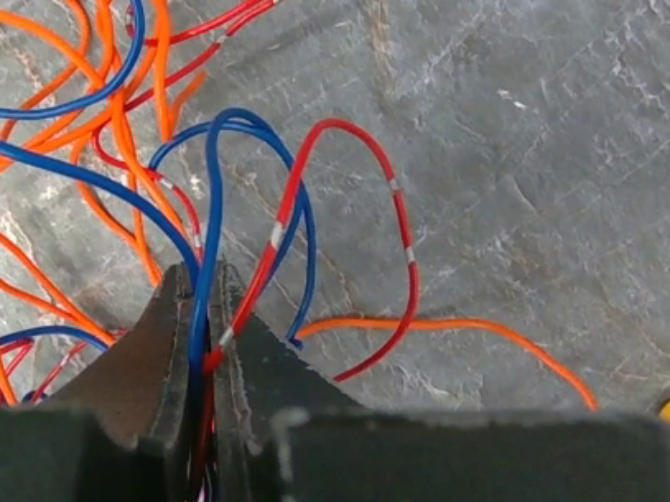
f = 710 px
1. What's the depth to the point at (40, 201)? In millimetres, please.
168 millimetres
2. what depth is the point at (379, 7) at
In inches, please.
6.4 inches
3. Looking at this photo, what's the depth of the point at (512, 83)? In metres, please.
0.172 metres
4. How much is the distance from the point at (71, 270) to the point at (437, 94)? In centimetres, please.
10.0 centimetres
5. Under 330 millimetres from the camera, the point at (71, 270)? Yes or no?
yes
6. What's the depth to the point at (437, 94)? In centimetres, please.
17.1 centimetres
